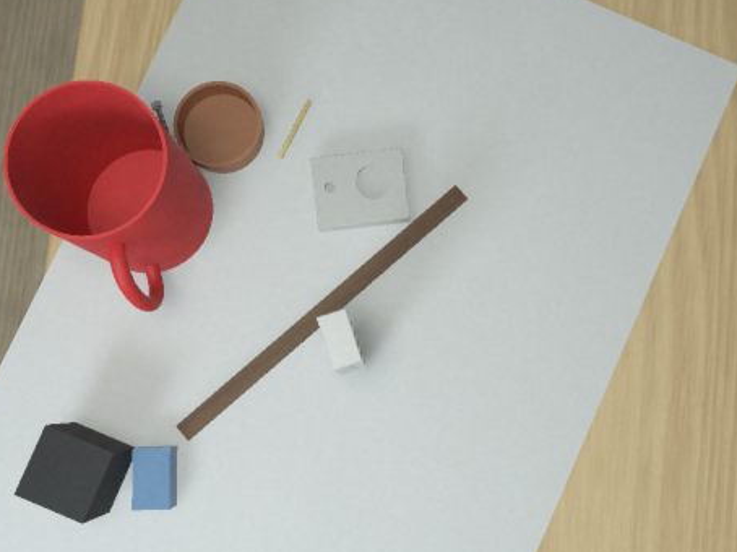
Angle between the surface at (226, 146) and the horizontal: 0°
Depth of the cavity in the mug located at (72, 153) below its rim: 115 mm
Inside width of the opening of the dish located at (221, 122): 56 mm
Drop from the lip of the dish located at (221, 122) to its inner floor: 16 mm
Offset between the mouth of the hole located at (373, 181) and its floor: 4 mm
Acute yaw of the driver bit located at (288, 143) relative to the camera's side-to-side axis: 63°
